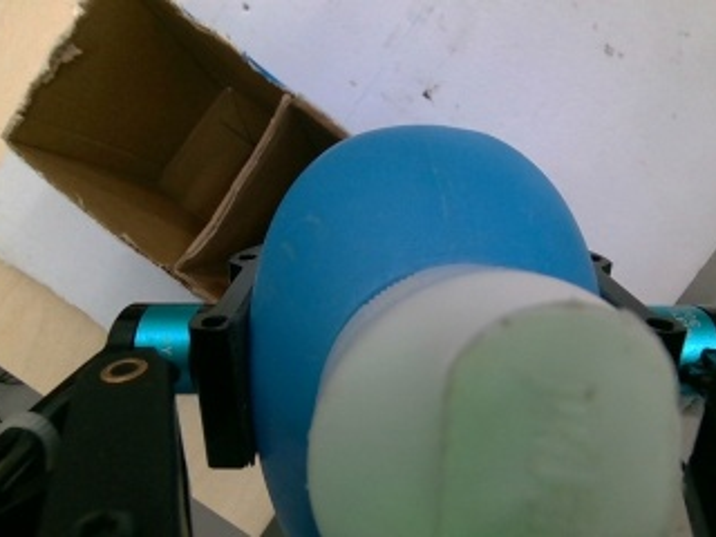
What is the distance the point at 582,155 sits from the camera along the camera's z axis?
1.226 ft

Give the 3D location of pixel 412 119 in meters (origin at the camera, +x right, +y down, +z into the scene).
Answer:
(0.043, -0.115, 0.376)

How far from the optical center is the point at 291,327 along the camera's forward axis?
8.0 cm

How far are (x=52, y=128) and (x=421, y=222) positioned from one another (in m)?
0.247

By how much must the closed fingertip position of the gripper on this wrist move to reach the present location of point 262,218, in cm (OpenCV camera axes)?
(-6.5, -3.5, 15.7)

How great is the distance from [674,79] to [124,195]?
0.404 metres

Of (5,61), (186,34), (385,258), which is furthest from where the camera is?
(5,61)

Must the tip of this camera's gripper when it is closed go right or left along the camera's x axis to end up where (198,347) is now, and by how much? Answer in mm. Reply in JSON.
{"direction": "left", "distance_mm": 40}

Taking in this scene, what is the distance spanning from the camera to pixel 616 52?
36.8 cm

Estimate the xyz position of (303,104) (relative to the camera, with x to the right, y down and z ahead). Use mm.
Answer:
(-24, -73, 217)

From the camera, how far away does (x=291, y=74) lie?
377 millimetres

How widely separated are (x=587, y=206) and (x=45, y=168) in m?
0.359

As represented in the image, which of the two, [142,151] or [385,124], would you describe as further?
[385,124]

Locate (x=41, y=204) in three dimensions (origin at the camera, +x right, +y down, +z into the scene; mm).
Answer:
(-255, -51, 396)

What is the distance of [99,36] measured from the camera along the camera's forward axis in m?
0.239

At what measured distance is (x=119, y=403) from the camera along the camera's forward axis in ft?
0.220

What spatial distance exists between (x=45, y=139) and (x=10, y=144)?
0.025 m

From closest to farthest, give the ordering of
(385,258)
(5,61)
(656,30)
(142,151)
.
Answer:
(385,258), (142,151), (656,30), (5,61)

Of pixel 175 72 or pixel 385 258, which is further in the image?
pixel 175 72

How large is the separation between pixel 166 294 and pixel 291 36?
22.6cm

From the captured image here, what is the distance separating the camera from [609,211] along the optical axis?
37.6 cm

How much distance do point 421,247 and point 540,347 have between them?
0.029m

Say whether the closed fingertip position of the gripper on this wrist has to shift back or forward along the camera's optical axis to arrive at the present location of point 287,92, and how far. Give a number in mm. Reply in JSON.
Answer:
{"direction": "forward", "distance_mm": 106}

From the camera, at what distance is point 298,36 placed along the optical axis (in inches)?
14.76

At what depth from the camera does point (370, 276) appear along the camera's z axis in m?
0.075

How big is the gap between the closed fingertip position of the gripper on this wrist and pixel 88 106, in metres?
0.237

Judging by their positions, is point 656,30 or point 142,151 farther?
point 656,30
